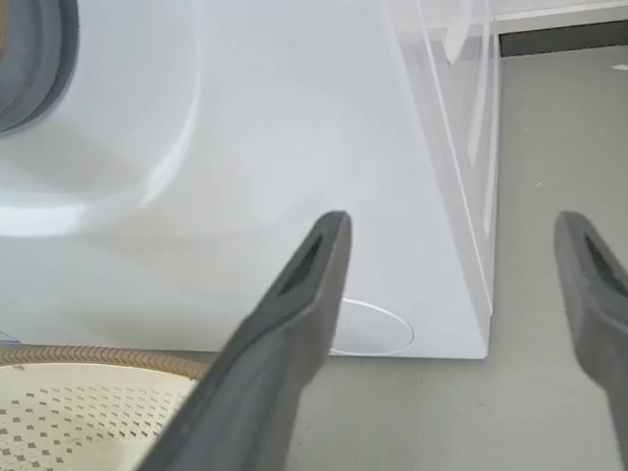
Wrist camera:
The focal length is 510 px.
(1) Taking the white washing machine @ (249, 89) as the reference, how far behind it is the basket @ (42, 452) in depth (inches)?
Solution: 11.6
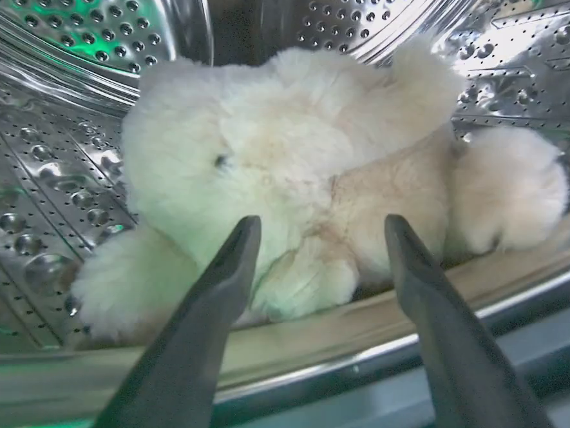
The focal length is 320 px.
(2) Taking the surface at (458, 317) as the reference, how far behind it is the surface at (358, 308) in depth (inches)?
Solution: 2.8
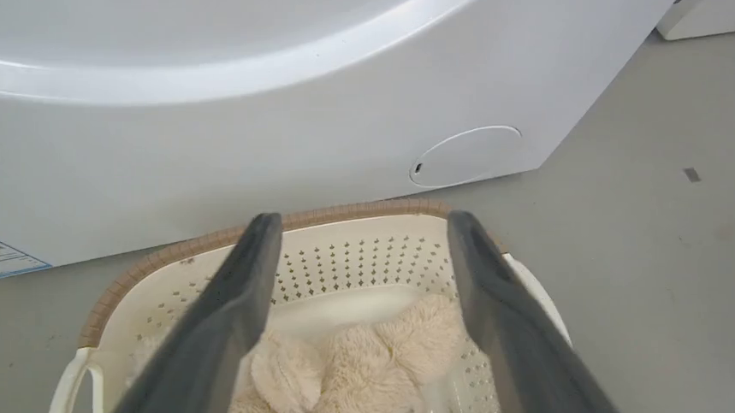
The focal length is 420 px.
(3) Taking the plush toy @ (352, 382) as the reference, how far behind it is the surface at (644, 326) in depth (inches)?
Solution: 5.8
